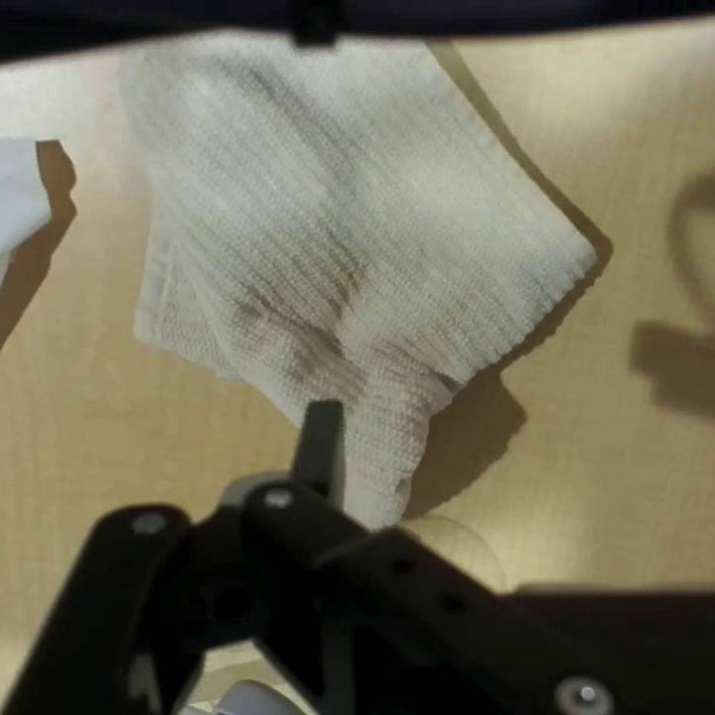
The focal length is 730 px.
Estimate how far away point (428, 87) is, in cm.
27.4
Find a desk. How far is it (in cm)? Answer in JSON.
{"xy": [95, 418], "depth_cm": 33.7}
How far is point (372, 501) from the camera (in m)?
0.276
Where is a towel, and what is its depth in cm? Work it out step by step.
Pixel: (373, 218)
Opposite edges: (130, 64), (491, 365)
Size in pixels = sqrt((491 - 130)^2 + (365 - 64)^2) = 470 px
True size: about 17.3 cm
Depth = focal length * true size / size in pixels = 730 * 17.3 / 470 = 26.9 cm
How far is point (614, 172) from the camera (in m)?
0.300
